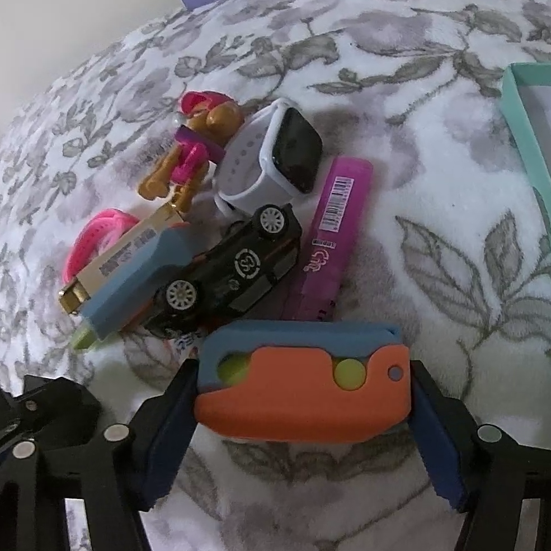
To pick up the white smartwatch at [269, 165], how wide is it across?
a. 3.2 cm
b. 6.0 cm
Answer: b. 6.0 cm
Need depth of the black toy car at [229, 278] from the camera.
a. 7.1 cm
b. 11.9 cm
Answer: b. 11.9 cm
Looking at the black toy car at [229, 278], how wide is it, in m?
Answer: 0.026 m.
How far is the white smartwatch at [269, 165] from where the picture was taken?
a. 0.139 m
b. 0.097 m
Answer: a. 0.139 m
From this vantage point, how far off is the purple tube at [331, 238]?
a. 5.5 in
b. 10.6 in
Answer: a. 5.5 in
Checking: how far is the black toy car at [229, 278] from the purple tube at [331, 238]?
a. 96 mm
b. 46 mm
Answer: b. 46 mm
